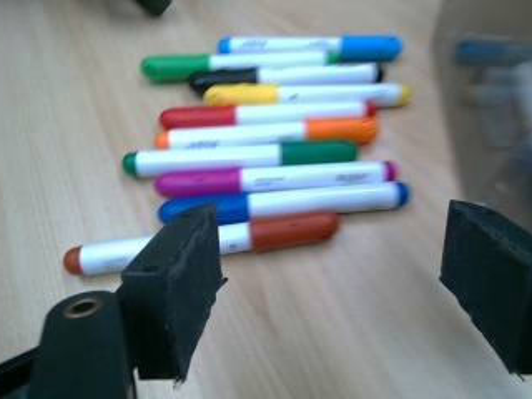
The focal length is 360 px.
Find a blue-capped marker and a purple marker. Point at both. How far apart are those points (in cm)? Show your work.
Blue-capped marker: at (379, 195), depth ≈ 19.8 cm
Purple marker: at (183, 183), depth ≈ 19.2 cm
Difference in the image plane ≈ 10.6 cm
Depth difference = 19.8 − 19.2 = 0.6 cm
Total distance = √(difference in the image plane² + depth difference²) = √(10.6² + 0.6²) = 10.6 cm
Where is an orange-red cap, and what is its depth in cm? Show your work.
Location: (280, 231)
Opposite edges: (252, 235), (338, 224)
Size in the image = √((338 − 252)² + (235 − 224)²) = 87 px
Physical size ≈ 4.4 cm
Depth = focal length × physical size ÷ size in the image = 360 × 4.4 ÷ 87 = 18.2 cm
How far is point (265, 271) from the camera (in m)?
0.19
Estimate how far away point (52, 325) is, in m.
0.06
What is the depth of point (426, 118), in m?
0.25
